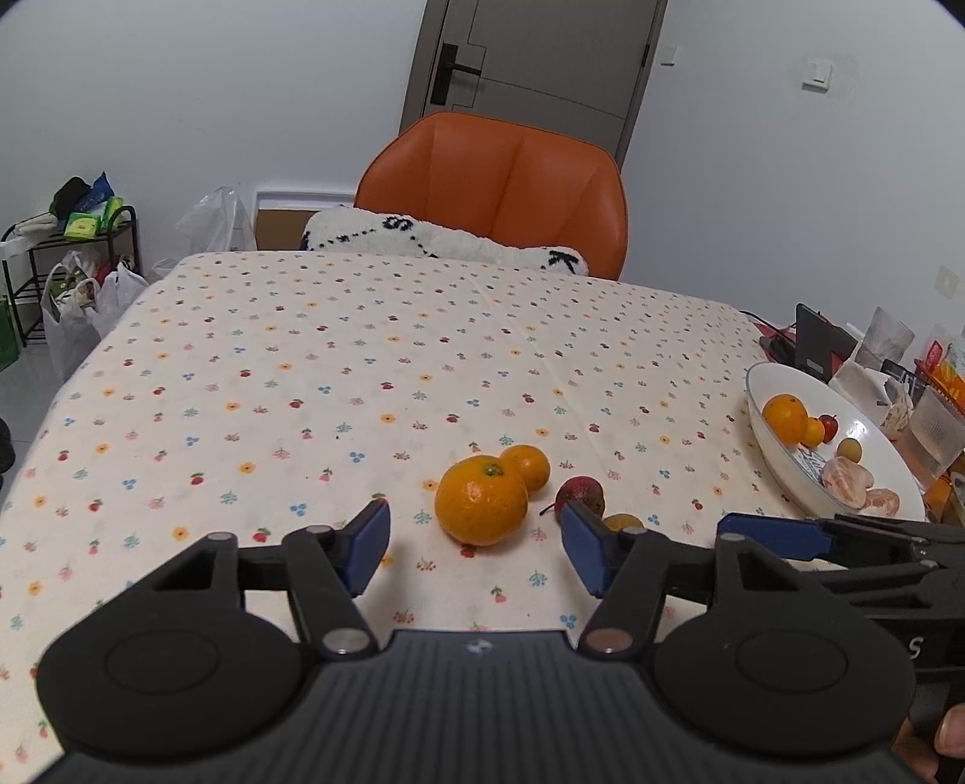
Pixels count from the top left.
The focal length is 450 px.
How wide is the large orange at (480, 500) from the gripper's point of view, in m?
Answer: 0.038 metres
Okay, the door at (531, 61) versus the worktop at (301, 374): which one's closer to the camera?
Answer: the worktop
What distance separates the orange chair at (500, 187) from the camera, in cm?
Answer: 74.4 centimetres
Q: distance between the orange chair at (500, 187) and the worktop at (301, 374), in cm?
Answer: 63.2 centimetres
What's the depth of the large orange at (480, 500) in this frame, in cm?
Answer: 17.3 centimetres
